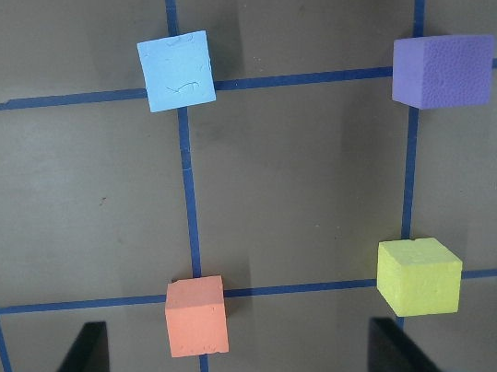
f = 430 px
[request] Could you work out the full three-part move from my fingertips to the blue block at x=174, y=62 in cm? Number only. Count left and down and forward as positive.
[reply] (+3.7, -13.1, +22.2)
